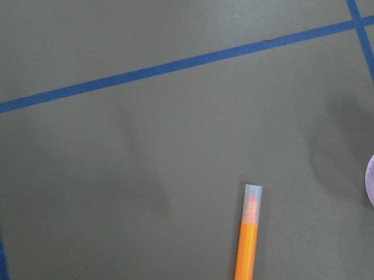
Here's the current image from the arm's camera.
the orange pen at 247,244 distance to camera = 25 cm
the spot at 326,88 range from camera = 28 cm
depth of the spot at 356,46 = 28 cm
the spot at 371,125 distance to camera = 28 cm
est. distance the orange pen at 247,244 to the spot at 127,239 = 11 cm
